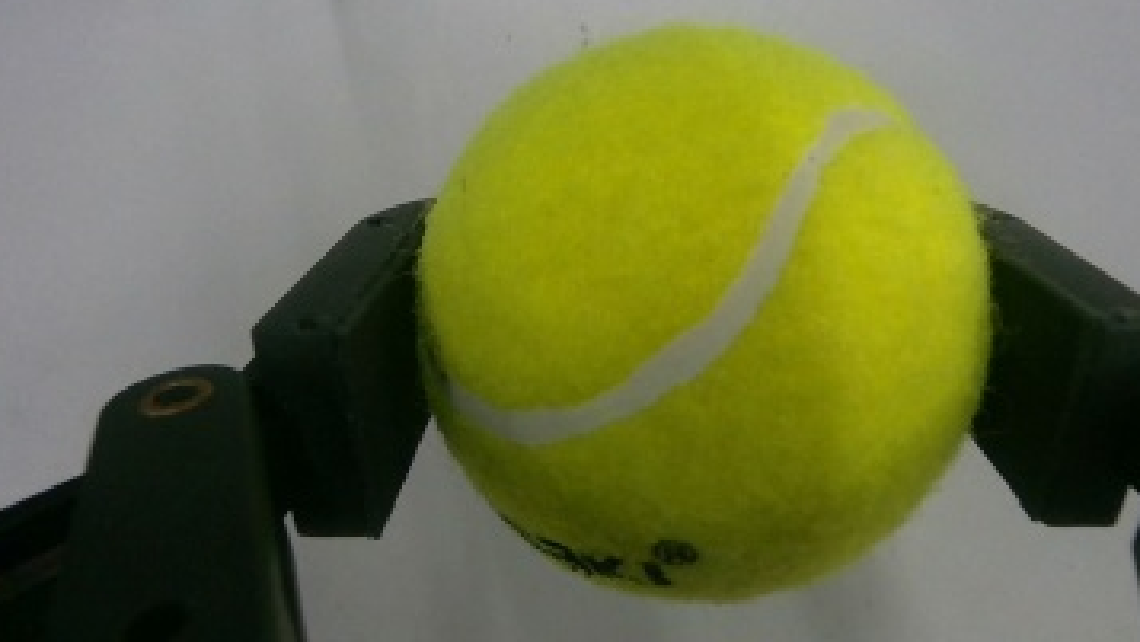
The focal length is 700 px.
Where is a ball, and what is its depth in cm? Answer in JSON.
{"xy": [707, 308], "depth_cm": 6.6}
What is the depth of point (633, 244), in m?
0.07
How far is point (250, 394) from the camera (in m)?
0.07
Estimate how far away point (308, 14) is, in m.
0.18
